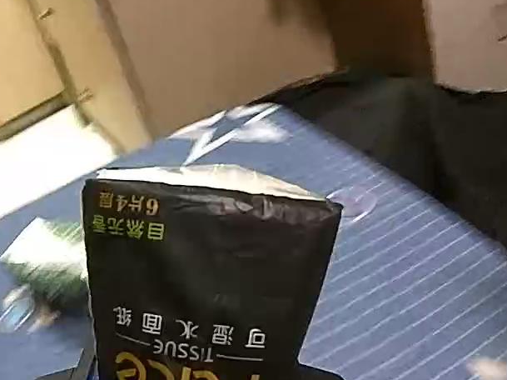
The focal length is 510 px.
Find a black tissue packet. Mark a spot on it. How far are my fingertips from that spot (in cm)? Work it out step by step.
Where the fingertips would meet: at (185, 328), depth ≈ 13.1 cm
Black tissue packet: at (207, 262), depth ≈ 8.4 cm
Ahead = object depth − fingertip depth = 8.4 − 13.1 = -4.7 cm
Right of the fingertips ≈ 0.4 cm
Down from the fingertips ≈ -2.4 cm
Straight-line distance = √(ahead² + right² + down²) = √((-4.7)² + 0.4² + (-2.4)²) = 5.3 cm
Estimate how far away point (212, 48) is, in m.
1.079
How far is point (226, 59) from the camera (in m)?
1.104
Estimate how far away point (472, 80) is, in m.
1.068
